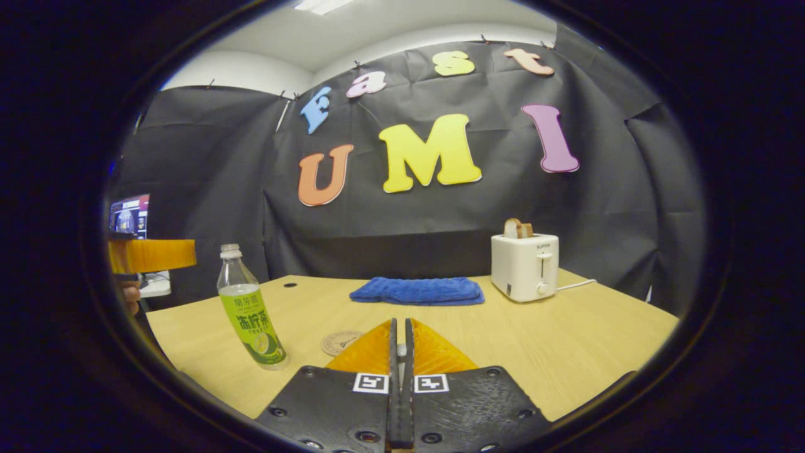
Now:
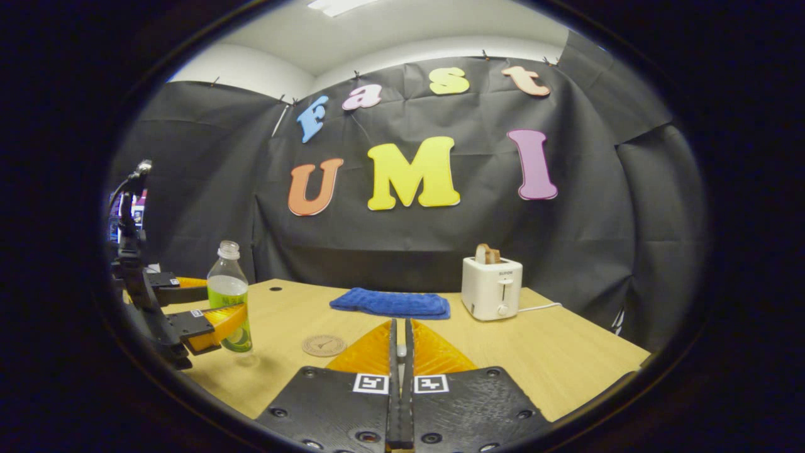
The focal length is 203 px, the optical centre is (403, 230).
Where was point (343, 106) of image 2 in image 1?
[347, 94]
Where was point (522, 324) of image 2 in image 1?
[563, 303]
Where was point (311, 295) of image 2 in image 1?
[329, 288]
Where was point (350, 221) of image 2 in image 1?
[366, 207]
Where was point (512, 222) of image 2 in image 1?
[537, 196]
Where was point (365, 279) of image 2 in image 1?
[387, 266]
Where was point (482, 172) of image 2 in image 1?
[500, 146]
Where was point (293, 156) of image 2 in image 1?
[300, 148]
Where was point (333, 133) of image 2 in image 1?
[340, 121]
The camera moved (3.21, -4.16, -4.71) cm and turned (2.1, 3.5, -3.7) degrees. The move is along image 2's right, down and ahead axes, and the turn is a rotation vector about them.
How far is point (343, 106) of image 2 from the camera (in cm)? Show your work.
Same point in image 1: (347, 94)
Lens distortion: too large to triangulate
Depth ≈ 89.6 cm
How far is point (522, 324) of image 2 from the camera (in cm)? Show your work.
Same point in image 1: (563, 303)
Lens distortion: too large to triangulate
Depth ≈ 37.6 cm
